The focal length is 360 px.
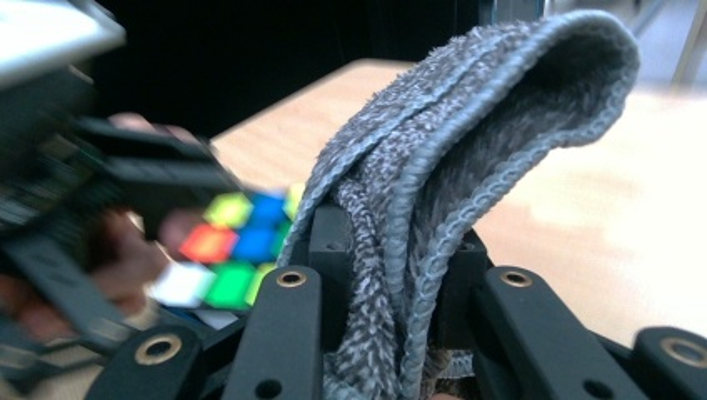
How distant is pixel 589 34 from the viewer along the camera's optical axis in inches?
2.37

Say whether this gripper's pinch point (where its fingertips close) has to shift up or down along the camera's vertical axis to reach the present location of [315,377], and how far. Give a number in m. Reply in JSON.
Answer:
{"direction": "down", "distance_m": 0.018}

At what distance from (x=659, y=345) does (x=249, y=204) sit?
12.6cm

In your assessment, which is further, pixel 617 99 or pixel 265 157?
pixel 265 157

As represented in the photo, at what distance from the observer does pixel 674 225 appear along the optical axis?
9.43 inches

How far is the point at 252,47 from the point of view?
45.26 inches

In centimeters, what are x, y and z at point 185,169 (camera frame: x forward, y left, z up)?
(16.0, 7.4, 1.4)

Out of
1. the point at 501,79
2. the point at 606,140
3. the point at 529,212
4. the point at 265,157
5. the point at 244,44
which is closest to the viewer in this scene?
the point at 501,79

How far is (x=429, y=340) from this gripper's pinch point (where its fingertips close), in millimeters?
42

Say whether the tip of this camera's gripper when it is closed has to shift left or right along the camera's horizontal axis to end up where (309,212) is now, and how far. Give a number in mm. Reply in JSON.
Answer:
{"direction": "left", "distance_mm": 19}

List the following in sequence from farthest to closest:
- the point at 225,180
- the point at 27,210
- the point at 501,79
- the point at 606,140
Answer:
the point at 606,140, the point at 225,180, the point at 27,210, the point at 501,79

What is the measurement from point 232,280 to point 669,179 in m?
0.324

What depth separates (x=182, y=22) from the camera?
38.04 inches

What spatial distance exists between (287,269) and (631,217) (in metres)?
0.275

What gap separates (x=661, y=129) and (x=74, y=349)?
43.4cm

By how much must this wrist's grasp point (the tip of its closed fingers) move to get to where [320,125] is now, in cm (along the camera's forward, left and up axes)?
(36.4, 5.0, 10.4)

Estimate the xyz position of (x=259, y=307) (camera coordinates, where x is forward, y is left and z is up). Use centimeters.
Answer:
(6.1, 1.6, -1.8)

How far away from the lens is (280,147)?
1.481 ft

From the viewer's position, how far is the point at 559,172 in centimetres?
30.5

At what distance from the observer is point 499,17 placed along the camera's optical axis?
5.242ft

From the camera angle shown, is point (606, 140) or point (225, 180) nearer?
point (225, 180)

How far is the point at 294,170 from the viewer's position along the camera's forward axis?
398 millimetres

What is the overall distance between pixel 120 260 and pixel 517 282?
0.590ft

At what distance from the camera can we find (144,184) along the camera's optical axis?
14.9 cm

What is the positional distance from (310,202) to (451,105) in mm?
38

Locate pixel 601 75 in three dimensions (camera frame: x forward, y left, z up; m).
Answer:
(0.065, -0.045, 0.022)

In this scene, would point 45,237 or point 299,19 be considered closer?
point 45,237
